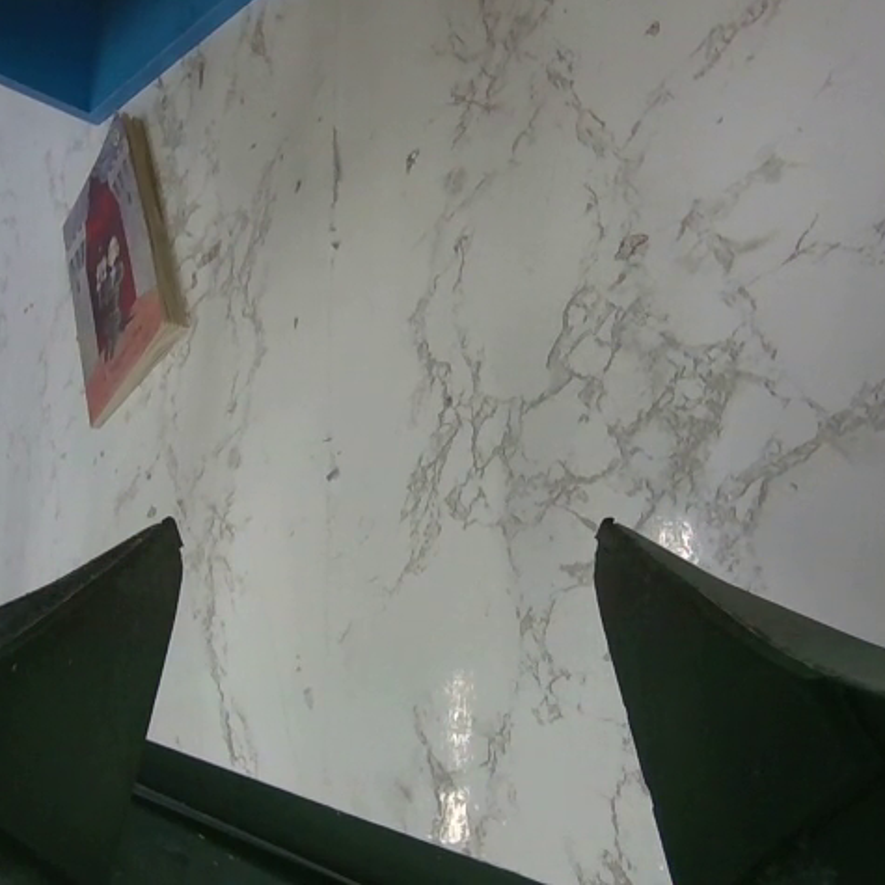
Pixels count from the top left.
**fingertips—the book seen at (131, 315) distance?**
The gap is 40.0 centimetres.

